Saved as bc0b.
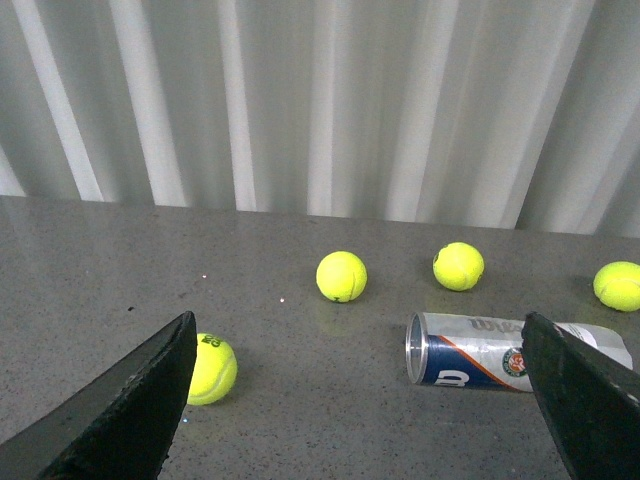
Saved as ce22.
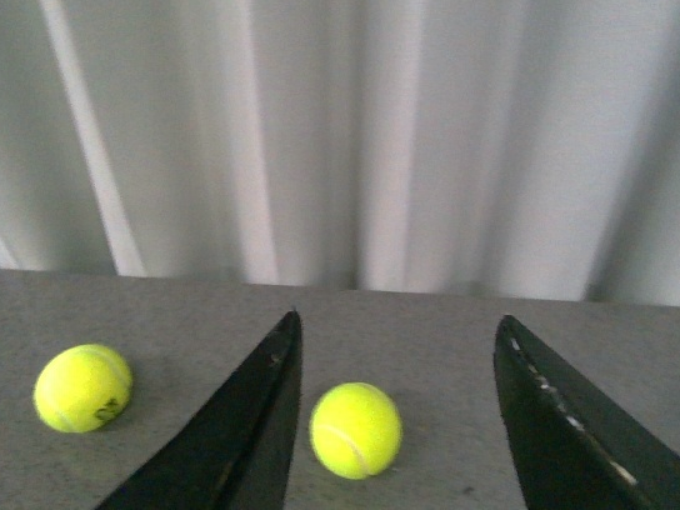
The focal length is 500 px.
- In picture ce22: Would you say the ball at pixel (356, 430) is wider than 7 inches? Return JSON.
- {"answer": false}
